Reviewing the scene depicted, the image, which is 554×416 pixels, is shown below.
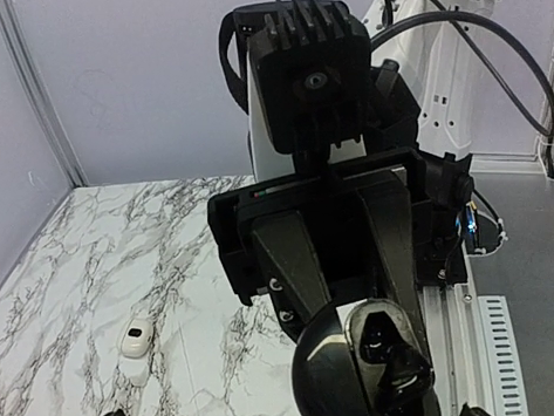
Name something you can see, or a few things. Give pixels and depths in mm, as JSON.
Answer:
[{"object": "puck", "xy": [343, 395], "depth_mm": 89}, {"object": "marble table", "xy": [60, 295], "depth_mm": 571}]

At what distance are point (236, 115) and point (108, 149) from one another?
31.9cm

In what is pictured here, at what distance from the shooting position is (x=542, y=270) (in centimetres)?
45.3

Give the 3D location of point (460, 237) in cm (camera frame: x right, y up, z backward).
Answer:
(25.4, -3.8, -50.7)

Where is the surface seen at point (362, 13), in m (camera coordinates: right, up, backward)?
(0.133, 0.311, -0.571)

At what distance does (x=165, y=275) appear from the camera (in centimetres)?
56.7

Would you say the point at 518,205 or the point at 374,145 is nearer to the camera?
the point at 374,145

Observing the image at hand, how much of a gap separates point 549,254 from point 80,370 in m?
0.673

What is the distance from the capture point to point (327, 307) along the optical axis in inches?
4.41

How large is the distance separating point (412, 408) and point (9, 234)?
0.825 m

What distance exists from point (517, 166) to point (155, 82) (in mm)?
692

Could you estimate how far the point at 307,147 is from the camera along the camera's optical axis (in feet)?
0.461

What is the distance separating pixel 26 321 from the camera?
1.768ft

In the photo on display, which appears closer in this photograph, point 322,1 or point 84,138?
point 322,1

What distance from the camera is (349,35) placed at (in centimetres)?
10.4

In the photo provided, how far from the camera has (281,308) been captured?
171 mm

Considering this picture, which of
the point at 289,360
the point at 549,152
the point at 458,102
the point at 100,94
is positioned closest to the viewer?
the point at 458,102

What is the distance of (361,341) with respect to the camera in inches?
4.48
